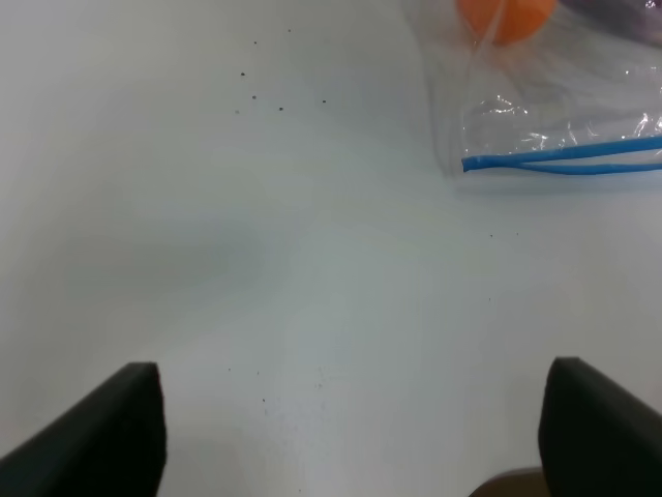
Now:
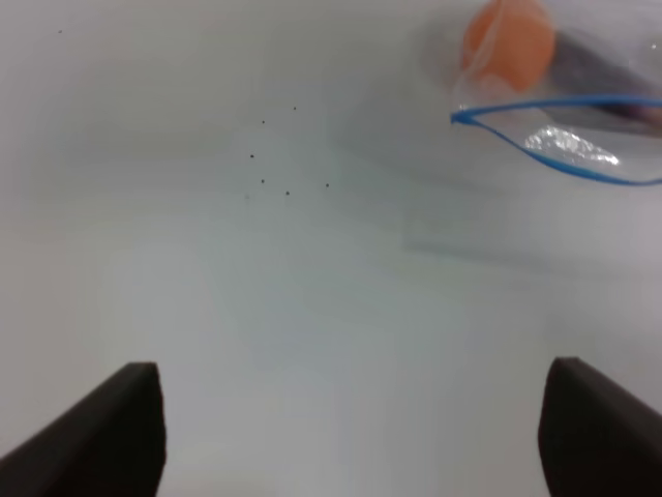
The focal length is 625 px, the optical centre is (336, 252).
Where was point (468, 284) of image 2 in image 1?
[473, 186]
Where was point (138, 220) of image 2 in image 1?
[123, 126]
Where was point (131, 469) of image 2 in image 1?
on the gripper
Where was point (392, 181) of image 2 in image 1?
[391, 96]
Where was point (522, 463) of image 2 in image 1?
[540, 352]
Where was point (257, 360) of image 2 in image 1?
[245, 254]
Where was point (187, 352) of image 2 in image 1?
[170, 245]
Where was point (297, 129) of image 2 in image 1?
[292, 51]
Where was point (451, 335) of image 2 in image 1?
[456, 233]
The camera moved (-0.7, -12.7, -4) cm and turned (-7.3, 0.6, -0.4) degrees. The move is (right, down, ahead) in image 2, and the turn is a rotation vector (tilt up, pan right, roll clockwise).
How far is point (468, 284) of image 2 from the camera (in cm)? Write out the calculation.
In image 1: (473, 186)
Lens distortion: small
Corrected for the turn = (473, 186) rotated by (7.3, -0.6, 0.4) degrees = (470, 105)
Disparity in y = 105 - 284 = -179 px
Pixels from centre = 105 - 252 = -147 px
Depth = (focal length × move down - pixels from centre × move ahead) / disparity = (625 × (-12.7) - (-147) × (-4)) / (-179) = (-7937.5 - 588) / (-179) = -8525.5 / (-179) = 47.6 cm
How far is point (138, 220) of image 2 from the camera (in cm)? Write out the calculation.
In image 1: (123, 126)
Lens distortion: small
Corrected for the turn = (123, 126) rotated by (7.3, -0.6, 0.4) degrees = (109, 38)
Disparity in y = 38 - 220 = -182 px
Pixels from centre = 38 - 252 = -214 px
Depth = (focal length × move down - pixels from centre × move ahead) / disparity = (625 × (-12.7) - (-214) × (-4)) / (-182) = (-7937.5 - 856) / (-182) = -8793.5 / (-182) = 48.3 cm
